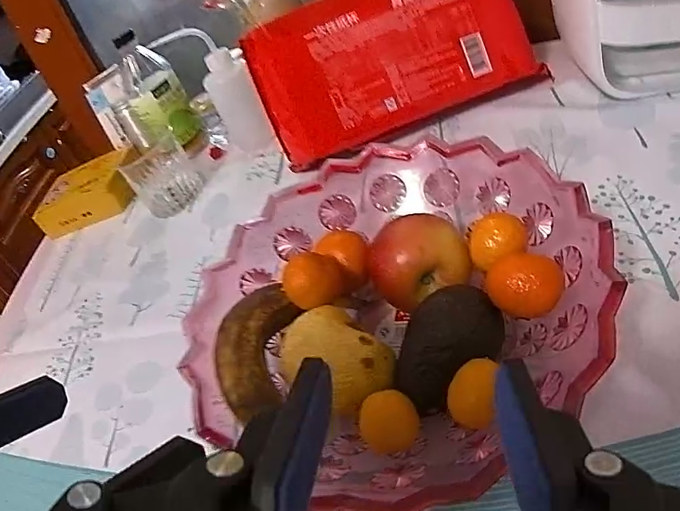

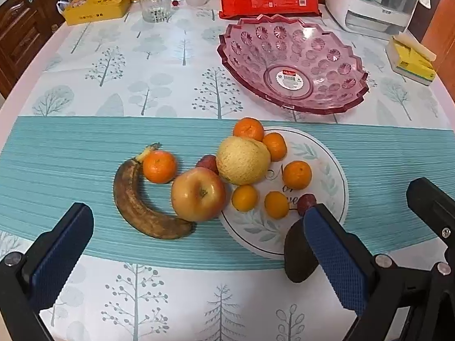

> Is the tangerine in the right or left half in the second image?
left
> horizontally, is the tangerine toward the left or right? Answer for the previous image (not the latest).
right
